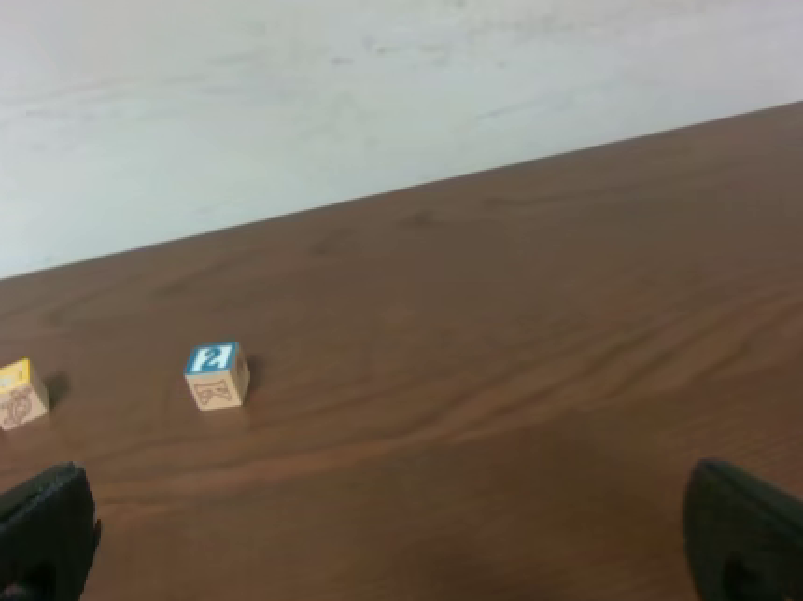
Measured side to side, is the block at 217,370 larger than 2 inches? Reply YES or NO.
NO
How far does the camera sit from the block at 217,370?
The depth is 14.5 inches.
